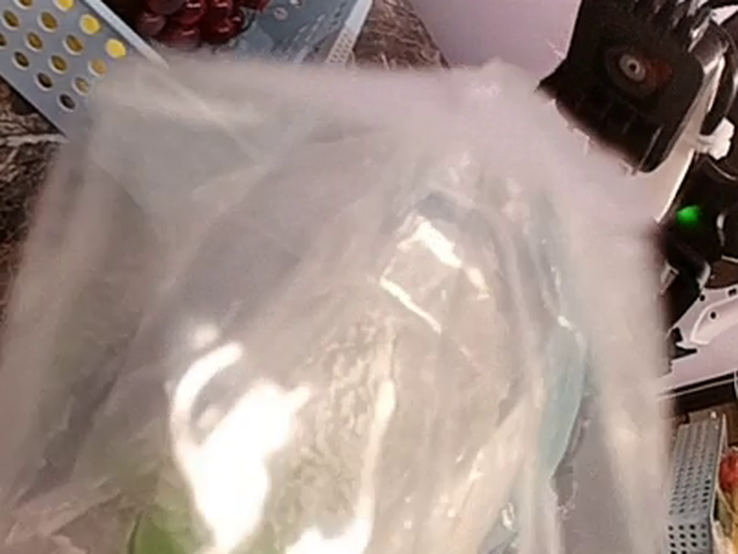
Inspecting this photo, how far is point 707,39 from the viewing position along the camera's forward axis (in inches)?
4.87

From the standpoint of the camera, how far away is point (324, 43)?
0.343m

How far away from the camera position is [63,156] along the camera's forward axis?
10.63 inches

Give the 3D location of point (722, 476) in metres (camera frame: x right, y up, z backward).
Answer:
(0.552, -0.301, -0.839)

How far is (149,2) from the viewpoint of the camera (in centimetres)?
27.7

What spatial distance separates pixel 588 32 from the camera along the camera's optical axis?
0.141m

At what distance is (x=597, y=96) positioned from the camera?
156 millimetres

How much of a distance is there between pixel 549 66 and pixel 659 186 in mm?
559

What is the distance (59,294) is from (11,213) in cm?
4.3

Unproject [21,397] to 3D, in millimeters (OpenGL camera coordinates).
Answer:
(-138, -48, -221)

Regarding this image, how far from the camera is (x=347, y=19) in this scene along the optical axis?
35.0 cm

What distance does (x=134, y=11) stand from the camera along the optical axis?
0.285 meters

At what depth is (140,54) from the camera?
221mm

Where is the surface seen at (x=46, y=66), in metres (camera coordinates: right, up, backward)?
(-0.138, 0.093, -0.239)
